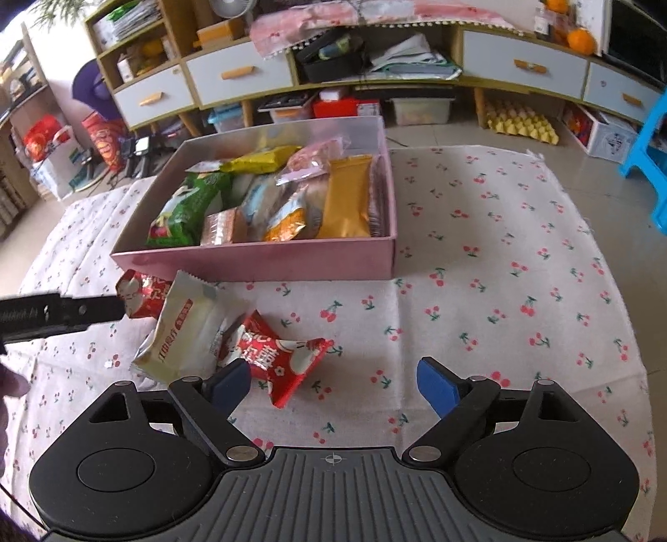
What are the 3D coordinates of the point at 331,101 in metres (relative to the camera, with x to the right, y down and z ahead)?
(-0.012, -0.611, 0.894)

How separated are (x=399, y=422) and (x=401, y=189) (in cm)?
21.3

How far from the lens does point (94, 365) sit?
213 mm

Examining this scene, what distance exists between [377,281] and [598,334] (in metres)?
0.179

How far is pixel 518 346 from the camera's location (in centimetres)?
18.2

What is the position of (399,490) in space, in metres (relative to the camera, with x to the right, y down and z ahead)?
(0.012, 0.036, 0.046)

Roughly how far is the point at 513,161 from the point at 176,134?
1.245 m

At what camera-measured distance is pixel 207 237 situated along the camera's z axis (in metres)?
0.239

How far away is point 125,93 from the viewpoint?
0.830m

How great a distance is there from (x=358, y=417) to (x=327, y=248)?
11.0cm

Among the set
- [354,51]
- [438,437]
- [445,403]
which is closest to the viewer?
[438,437]

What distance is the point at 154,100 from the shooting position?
2.838 ft

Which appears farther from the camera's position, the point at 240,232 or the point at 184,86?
the point at 184,86

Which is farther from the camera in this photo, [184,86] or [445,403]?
[184,86]

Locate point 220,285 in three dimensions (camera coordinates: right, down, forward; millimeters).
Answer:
(-95, -1, 247)

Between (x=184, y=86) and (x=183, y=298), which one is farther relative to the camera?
(x=184, y=86)

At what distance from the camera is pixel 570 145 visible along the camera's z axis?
0.834 metres

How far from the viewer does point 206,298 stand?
21.9 centimetres

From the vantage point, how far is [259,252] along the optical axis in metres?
0.213

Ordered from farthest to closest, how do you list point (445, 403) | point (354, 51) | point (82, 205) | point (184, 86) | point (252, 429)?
point (184, 86)
point (354, 51)
point (82, 205)
point (252, 429)
point (445, 403)

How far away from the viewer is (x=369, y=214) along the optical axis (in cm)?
23.3

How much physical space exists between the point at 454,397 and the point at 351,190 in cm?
18.5

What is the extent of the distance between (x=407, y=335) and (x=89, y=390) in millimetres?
269
